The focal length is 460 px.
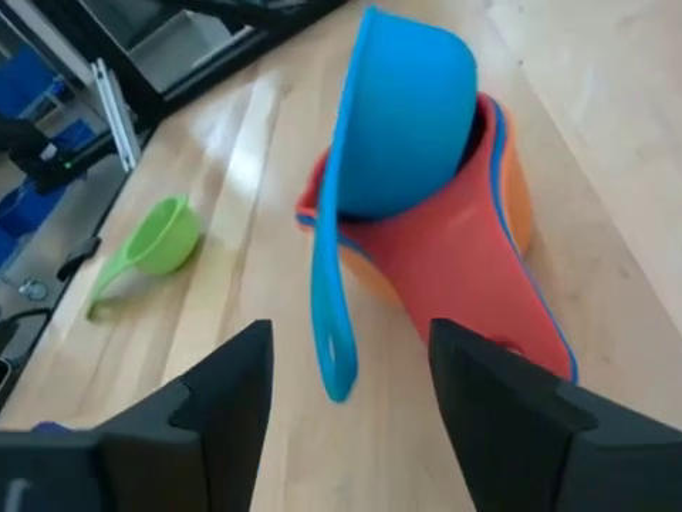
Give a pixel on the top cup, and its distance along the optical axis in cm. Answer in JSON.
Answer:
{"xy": [395, 120], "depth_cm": 13.6}

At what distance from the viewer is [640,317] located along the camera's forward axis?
153 millimetres

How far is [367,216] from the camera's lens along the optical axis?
6.14 inches

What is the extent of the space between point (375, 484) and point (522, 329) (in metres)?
0.081

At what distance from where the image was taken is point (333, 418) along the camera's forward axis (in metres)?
0.185

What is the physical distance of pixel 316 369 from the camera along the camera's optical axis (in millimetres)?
205

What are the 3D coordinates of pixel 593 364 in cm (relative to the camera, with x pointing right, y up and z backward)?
(7.9, -3.4, -15.1)

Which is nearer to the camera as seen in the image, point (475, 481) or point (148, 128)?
point (475, 481)

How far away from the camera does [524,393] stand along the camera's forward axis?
0.070m

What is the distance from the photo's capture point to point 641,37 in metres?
0.237

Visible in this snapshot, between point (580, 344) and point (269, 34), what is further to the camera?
point (269, 34)

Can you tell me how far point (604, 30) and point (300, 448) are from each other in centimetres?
26.2

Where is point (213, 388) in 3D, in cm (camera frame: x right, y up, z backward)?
(-1.9, -2.0, -6.8)

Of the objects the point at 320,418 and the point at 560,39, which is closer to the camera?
the point at 320,418

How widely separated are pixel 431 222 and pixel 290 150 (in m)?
0.238

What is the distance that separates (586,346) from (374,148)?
0.311 feet

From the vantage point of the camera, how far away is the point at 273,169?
1.148ft

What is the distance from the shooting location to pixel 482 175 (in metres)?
0.143
